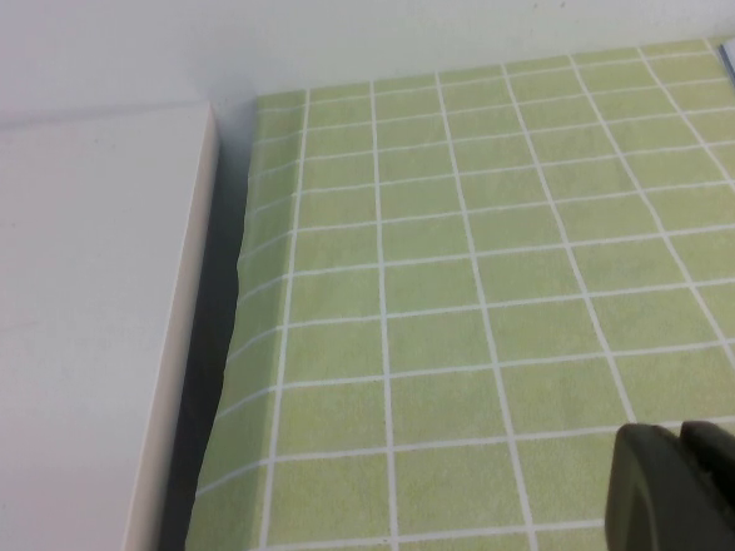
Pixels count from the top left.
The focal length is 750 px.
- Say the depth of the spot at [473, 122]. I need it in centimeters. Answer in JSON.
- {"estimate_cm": 53}
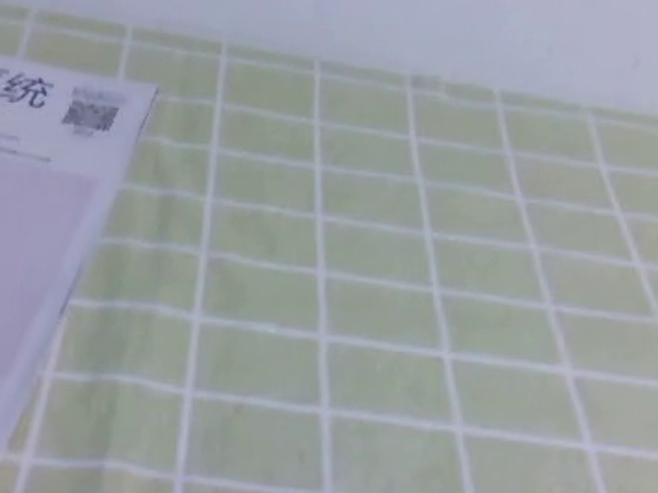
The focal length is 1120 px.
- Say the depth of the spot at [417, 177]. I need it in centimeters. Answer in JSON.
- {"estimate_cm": 53}
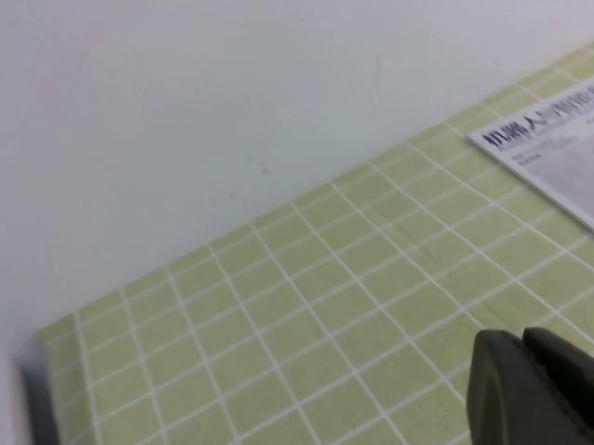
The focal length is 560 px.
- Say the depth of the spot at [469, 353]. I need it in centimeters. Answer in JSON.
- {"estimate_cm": 42}
